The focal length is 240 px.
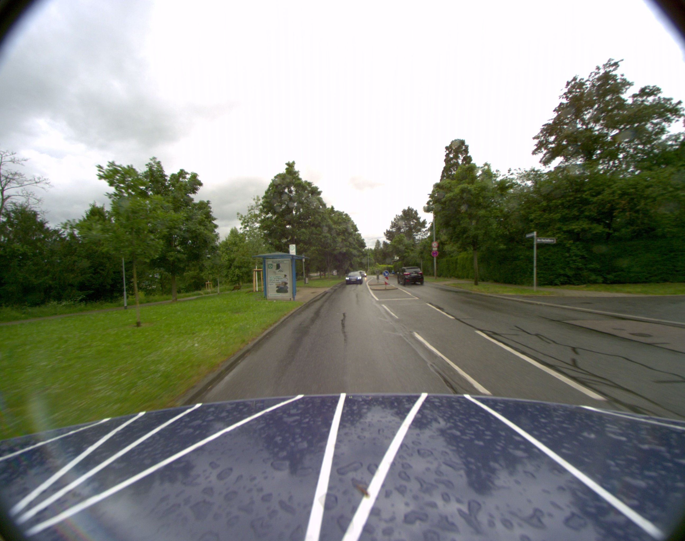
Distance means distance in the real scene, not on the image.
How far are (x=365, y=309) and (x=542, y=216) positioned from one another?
14.0m

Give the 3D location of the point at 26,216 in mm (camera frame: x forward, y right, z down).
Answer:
(17508, -23097, -4100)

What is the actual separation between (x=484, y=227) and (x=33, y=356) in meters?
17.6

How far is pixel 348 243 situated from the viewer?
36905 millimetres

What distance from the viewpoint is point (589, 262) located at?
12597 millimetres

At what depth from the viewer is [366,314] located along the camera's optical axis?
28.7 ft

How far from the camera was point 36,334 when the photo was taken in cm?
804

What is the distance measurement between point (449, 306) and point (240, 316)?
8.20 metres

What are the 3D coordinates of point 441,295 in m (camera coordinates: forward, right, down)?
(13.38, 5.47, 1.25)

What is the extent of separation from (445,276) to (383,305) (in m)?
20.3

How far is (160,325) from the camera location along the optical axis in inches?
319

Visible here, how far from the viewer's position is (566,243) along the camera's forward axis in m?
13.1

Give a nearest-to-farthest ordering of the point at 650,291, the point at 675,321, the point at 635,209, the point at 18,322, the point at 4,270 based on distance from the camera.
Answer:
the point at 675,321 < the point at 650,291 < the point at 635,209 < the point at 18,322 < the point at 4,270

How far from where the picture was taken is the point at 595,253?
12.6 m

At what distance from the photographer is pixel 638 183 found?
11473 millimetres

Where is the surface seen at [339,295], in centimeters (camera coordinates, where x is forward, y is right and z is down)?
(1599, -31, 149)

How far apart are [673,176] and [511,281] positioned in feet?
27.0

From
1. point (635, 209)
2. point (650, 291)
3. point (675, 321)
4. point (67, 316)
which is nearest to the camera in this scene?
point (675, 321)

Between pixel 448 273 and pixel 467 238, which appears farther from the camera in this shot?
pixel 448 273

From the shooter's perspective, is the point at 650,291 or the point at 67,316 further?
the point at 67,316

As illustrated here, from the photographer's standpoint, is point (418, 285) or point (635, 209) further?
point (418, 285)

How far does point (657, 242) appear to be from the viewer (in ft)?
38.9

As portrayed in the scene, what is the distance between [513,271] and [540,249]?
222 centimetres
